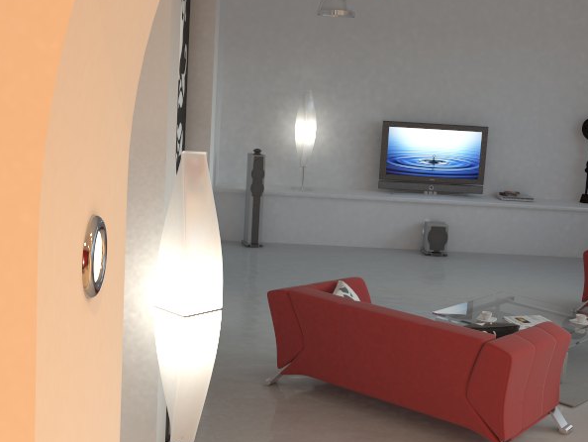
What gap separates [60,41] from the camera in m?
0.82

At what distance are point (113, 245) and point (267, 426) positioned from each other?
14.3 ft

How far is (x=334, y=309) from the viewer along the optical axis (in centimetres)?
557

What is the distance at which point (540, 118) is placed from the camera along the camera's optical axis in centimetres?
1134

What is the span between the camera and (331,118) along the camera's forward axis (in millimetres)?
11295

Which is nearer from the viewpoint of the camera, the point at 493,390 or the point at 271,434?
the point at 493,390

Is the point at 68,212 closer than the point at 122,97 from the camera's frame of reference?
Yes

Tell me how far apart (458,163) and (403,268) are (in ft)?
6.52

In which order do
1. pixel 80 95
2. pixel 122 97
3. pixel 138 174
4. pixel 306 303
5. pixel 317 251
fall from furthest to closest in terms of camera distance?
pixel 317 251
pixel 306 303
pixel 138 174
pixel 122 97
pixel 80 95

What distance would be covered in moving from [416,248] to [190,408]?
23.5ft

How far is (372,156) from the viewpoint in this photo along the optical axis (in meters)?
11.4

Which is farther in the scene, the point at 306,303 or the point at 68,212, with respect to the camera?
the point at 306,303

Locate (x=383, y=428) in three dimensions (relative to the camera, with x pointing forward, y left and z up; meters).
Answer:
(5.49, -0.56, -1.29)

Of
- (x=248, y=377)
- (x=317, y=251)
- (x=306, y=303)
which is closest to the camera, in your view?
(x=306, y=303)

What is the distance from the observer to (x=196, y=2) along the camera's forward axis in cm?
684

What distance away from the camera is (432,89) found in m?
11.2

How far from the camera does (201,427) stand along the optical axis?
5.39 metres

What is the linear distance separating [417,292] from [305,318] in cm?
333

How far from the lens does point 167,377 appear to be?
4.15 meters

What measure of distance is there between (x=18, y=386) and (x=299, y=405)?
198 inches

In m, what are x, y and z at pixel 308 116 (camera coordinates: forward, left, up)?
(10.90, -0.18, 1.30)

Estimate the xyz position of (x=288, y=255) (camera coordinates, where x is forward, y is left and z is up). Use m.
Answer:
(10.30, 0.06, -0.40)

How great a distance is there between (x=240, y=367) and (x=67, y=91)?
18.7 feet
